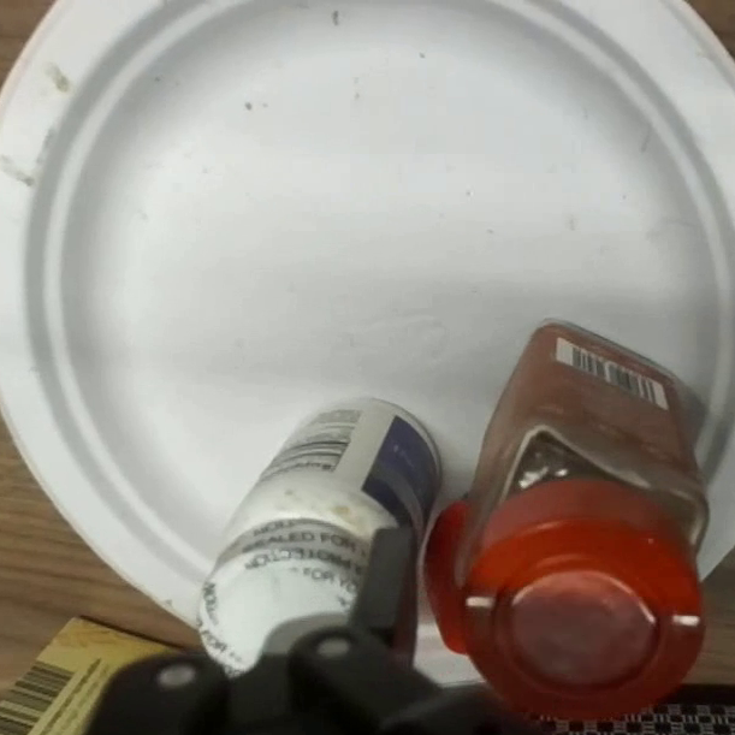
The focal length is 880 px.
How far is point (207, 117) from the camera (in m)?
0.23
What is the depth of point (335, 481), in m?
0.21
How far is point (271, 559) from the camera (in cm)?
18.8
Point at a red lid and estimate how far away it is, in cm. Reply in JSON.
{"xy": [578, 599], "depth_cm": 15.0}
